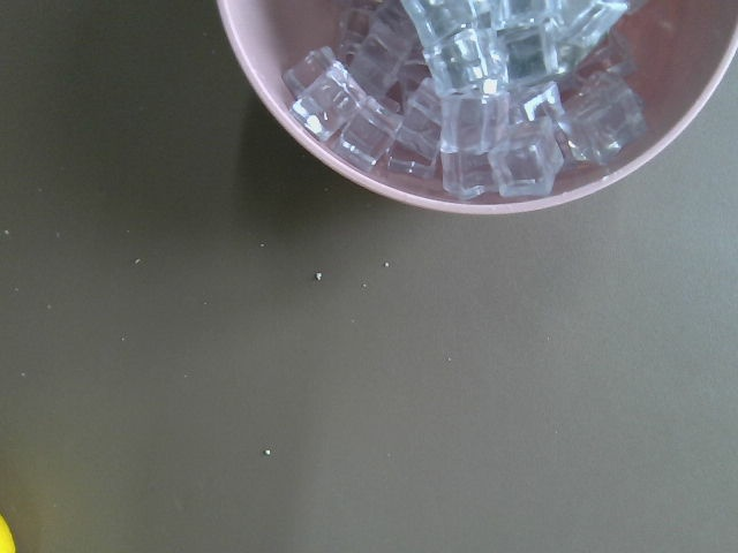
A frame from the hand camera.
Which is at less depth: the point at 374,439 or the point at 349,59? Looks like the point at 349,59.
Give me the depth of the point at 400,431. Roughly 11.6 inches from the viewpoint.
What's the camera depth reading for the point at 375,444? Maybe 11.6 inches.
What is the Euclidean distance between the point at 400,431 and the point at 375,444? 0.6 inches
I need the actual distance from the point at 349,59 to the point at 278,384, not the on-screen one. I'd say 6.8 inches.
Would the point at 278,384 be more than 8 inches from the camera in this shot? Yes
